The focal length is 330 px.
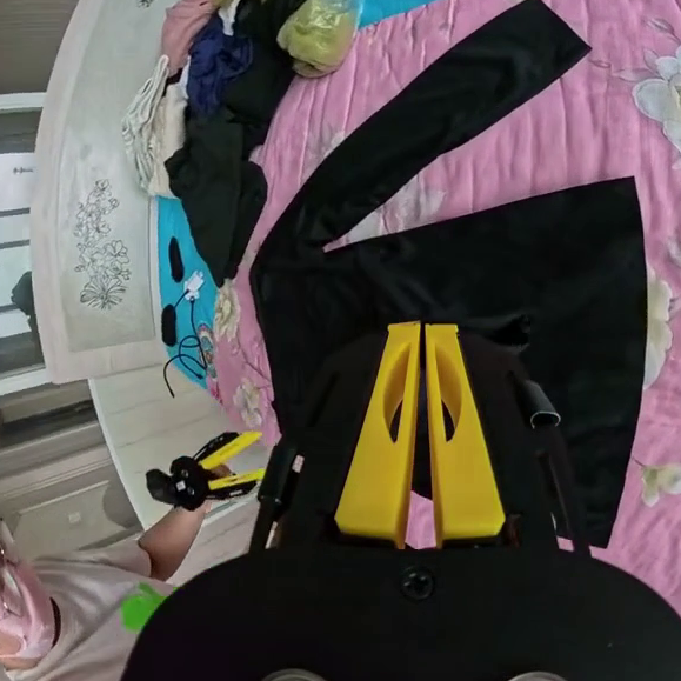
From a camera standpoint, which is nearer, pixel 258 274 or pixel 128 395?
pixel 258 274

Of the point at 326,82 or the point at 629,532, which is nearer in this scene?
the point at 629,532

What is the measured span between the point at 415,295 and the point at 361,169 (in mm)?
222

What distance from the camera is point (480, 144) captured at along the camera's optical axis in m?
0.356

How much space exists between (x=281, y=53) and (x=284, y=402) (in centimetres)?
79.4

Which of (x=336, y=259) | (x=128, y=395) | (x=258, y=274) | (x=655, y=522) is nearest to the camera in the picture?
(x=655, y=522)

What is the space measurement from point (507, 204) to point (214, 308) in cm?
93.2

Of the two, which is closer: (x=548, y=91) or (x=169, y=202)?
(x=548, y=91)

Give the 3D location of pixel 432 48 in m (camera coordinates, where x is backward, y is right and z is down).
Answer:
(-0.365, 0.112, -0.444)

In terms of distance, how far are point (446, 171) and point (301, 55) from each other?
0.364 m

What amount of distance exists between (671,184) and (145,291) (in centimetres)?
171.5

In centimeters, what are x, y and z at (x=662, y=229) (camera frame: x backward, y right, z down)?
(-22.0, 33.4, -11.8)

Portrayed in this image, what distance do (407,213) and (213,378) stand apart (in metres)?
0.955

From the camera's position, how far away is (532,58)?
268 millimetres

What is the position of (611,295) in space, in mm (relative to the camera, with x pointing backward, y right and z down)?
(-278, 298, -48)

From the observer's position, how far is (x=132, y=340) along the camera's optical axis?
1411mm

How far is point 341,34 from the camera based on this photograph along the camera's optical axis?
43.3 centimetres

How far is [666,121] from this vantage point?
0.590ft

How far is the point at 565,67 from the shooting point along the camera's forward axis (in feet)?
0.802

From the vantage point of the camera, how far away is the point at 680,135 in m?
0.173

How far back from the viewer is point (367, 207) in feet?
1.674

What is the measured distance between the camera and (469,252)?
0.406m

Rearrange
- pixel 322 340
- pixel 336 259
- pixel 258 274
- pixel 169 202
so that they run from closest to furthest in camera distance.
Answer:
pixel 336 259, pixel 322 340, pixel 258 274, pixel 169 202
